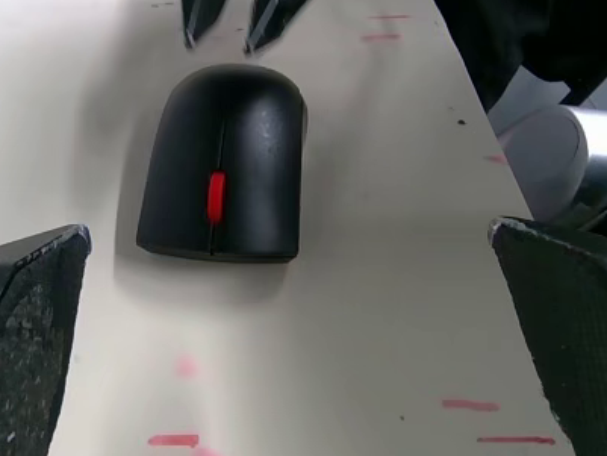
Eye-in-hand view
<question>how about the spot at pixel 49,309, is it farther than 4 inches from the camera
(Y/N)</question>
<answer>N</answer>
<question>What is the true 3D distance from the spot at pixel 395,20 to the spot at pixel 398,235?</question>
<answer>6.0 inches</answer>
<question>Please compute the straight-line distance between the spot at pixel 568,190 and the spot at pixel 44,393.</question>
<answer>16.0 inches</answer>
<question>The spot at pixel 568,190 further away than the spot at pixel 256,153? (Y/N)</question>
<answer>Y</answer>
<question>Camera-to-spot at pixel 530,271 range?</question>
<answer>3.8 inches</answer>
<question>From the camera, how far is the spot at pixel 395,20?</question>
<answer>12.9 inches</answer>
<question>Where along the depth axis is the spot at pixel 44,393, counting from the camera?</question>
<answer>3.1 inches</answer>
